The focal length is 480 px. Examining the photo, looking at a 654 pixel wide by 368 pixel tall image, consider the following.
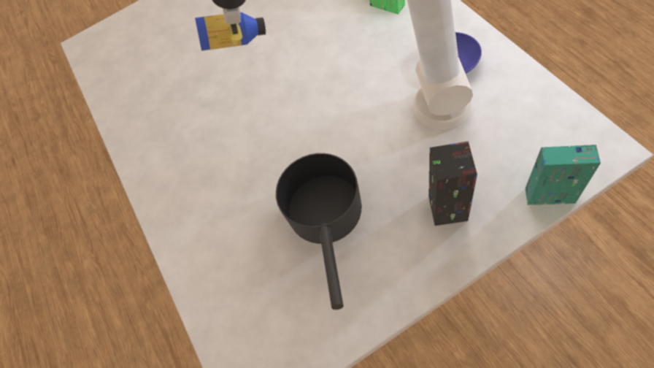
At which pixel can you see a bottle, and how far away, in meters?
(220, 32), 0.802 meters

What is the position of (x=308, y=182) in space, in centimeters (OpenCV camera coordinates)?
(-4.2, -0.4, 109.1)

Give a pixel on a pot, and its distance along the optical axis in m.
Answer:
(319, 202), 1.062 m

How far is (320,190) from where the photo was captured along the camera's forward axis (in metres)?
1.076

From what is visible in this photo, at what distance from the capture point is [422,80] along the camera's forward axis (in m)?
1.036

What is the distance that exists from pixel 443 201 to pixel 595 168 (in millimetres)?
264

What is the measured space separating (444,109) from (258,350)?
630 mm

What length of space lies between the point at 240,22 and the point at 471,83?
1.955 feet

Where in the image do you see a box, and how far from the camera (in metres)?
[561,174], 0.865 metres

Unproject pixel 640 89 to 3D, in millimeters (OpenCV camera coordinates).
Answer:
(1138, -343, 1751)

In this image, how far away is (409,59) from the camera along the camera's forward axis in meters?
1.215

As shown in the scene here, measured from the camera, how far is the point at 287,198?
1054 mm

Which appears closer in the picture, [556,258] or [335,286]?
[335,286]

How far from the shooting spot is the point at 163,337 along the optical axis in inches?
63.78

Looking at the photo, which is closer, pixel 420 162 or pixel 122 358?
pixel 420 162

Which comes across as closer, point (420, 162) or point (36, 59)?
point (420, 162)

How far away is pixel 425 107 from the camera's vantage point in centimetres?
109.5

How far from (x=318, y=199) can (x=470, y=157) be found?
14.29 inches

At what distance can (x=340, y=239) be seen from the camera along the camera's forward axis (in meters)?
1.014

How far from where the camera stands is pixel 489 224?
3.199ft
